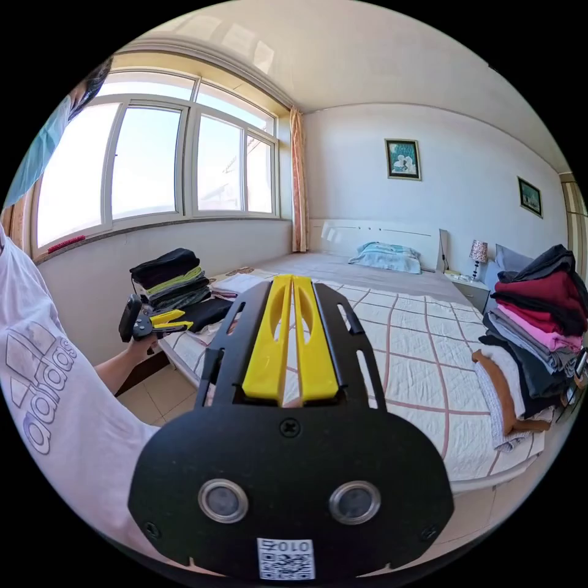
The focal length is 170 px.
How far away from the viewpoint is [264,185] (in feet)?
7.094

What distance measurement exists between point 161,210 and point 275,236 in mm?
1427

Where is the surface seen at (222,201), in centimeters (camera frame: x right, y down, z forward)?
(-81.6, -110.5, 163.7)

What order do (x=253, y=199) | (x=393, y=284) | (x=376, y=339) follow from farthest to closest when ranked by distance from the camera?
1. (x=253, y=199)
2. (x=393, y=284)
3. (x=376, y=339)

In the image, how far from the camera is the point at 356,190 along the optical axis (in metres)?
2.102

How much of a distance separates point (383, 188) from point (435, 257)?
1.173 meters

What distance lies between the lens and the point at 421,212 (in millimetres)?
1775

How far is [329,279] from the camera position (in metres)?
1.360

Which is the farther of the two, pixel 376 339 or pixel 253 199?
pixel 253 199

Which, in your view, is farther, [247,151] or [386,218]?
[386,218]

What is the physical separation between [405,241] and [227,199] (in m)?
2.329

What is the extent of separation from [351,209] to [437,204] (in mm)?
1254

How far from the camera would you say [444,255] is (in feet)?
5.615

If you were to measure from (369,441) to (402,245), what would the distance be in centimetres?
256.8

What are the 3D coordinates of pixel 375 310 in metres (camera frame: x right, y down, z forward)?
(0.421, 0.051, 0.847)

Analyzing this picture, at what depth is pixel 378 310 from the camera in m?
0.846

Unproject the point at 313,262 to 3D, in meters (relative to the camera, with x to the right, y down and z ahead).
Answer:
(0.219, -0.442, 1.968)

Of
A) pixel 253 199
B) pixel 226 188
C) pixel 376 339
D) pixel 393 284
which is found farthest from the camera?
pixel 253 199

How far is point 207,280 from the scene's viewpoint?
101.2 centimetres

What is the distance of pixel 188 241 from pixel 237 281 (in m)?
0.748

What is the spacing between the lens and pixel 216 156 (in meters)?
1.364

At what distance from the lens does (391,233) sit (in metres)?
2.058

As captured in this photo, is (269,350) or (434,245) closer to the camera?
(269,350)
